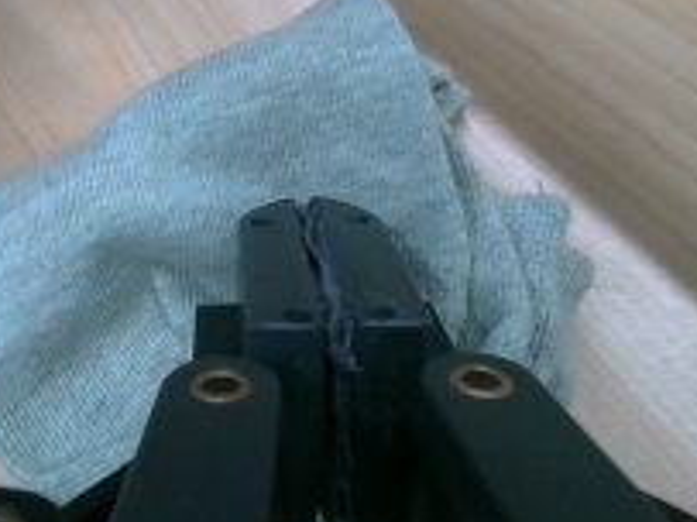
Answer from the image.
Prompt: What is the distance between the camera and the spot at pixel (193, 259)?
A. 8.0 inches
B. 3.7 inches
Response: B

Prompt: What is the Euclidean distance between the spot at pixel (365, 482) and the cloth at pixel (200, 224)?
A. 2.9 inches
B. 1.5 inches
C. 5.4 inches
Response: B

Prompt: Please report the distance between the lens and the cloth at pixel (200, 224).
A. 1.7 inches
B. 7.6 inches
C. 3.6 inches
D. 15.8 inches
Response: C

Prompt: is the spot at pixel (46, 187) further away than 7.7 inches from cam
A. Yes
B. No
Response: B

